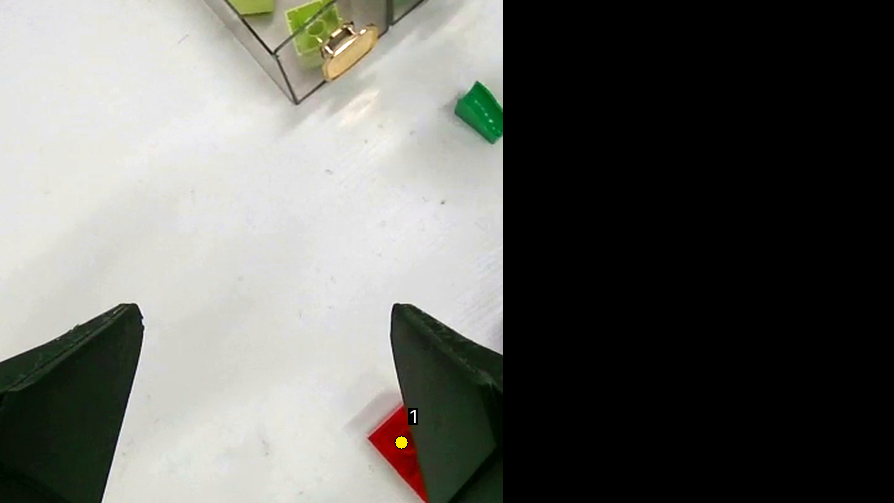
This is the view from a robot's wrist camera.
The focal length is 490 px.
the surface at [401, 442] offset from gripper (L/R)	Right 7.1 cm
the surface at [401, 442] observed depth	26.3 cm
